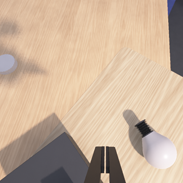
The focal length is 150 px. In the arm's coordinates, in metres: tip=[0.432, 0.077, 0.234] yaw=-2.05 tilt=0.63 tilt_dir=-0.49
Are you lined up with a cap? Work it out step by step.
Cap: at (5, 64)
Spot straight below the gripper: (104, 154)
Gap right in the image ≈ -0.243 m
Gap up in the image ≈ 0.197 m
Image right, in the arm's axes = (cos(yaw), sin(yaw)) = (cos(-2.05), sin(-2.05)) = (-0.461, -0.887)
Image up, in the arm's axes = (-sin(yaw), cos(yaw)) = (0.887, -0.461)
Move = gap right × image right + gap up × image up = -0.243 × (-0.461, -0.887) + 0.197 × (0.887, -0.461) = (0.287, 0.125) m
Target = tip + move = (0.432, 0.077) + (0.287, 0.125) = (0.719, 0.202) m
Length of the move = √(0.287² + 0.125²) = 0.313 m
Lined up (within 0.02 m)? 0.313 ≥ 0.02, so no
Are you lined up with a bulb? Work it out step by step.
Bulb: at (156, 147)
Spot straight below the gripper: (104, 154)
Gap right in the image ≈ 0.086 m
Gap up in the image ≈ 0.012 m
Image right, in the arm's axes = (cos(yaw), sin(yaw)) = (cos(-2.05), sin(-2.05)) = (-0.461, -0.887)
Image up, in the arm's axes = (-sin(yaw), cos(yaw)) = (0.887, -0.461)
Move = gap right × image right + gap up × image up = 0.086 × (-0.461, -0.887) + 0.012 × (0.887, -0.461) = (-0.029, -0.082) m
Target = tip + move = (0.432, 0.077) + (-0.029, -0.082) = (0.403, -0.005) m
Length of the move = √((-0.029)² + (-0.082)²) = 0.087 m
Lined up (within 0.02 m)? 0.087 ≥ 0.02, so no
